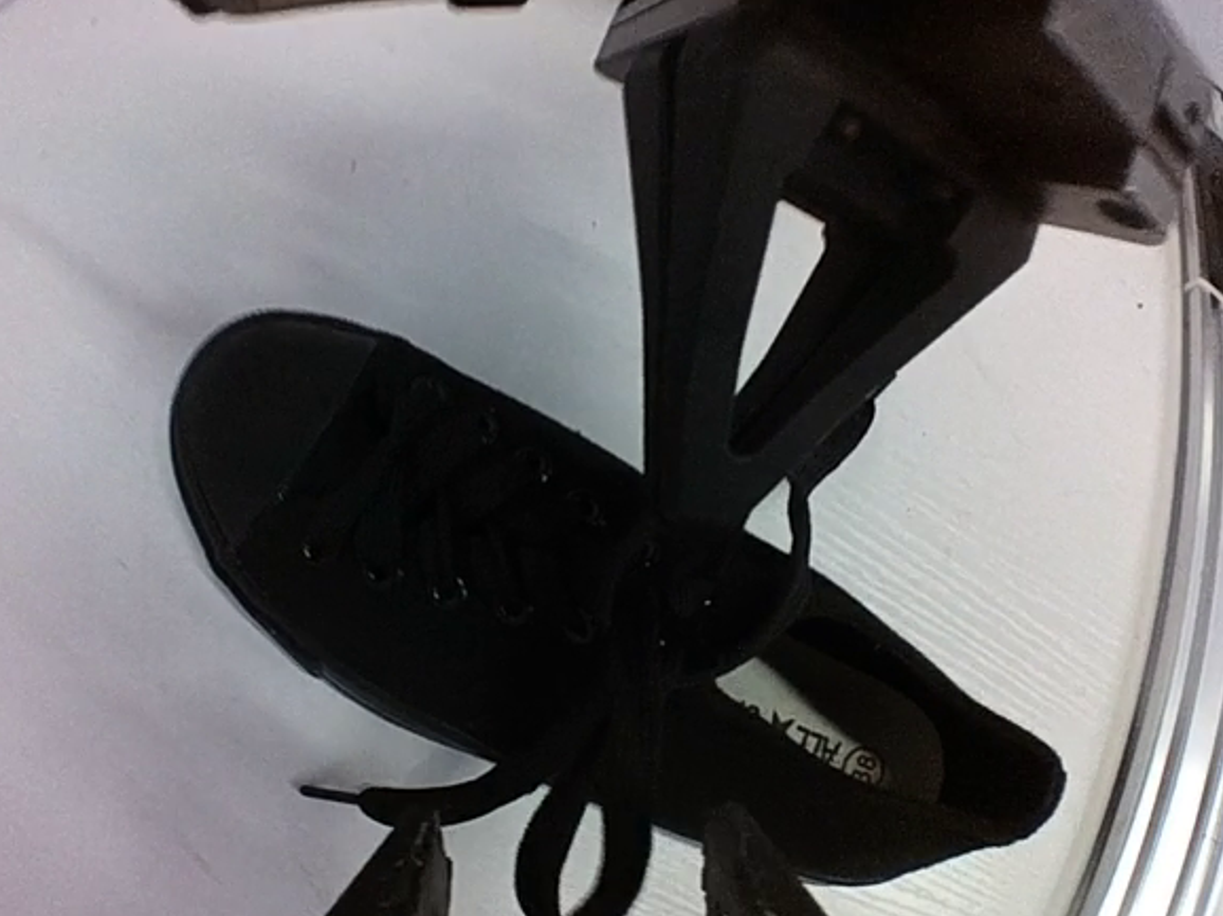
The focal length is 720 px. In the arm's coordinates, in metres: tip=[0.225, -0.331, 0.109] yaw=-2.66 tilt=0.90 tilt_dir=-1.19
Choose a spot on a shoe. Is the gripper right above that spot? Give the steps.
Shoe: at (449, 557)
Going straight down, the gripper lands at: (553, 815)
Gap right in the picture ≈ -0.025 m
Gap up in the picture ≈ 0.057 m
Picture right, in the arm's axes = (cos(yaw), sin(yaw)) = (cos(-2.66), sin(-2.66)) = (-0.886, -0.463)
Picture up, in the arm's axes = (-sin(yaw), cos(yaw)) = (0.463, -0.886)
Move = gap right × picture right + gap up × picture up = -0.025 × (-0.886, -0.463) + 0.057 × (0.463, -0.886) = (0.049, -0.039) m
Goal = tip + move = (0.225, -0.331) + (0.049, -0.039) = (0.274, -0.370) m
Distance to move = √(0.049² + (-0.039)²) = 0.063 m
Lined up (within 0.02 m)? 0.063 ≥ 0.02, so no
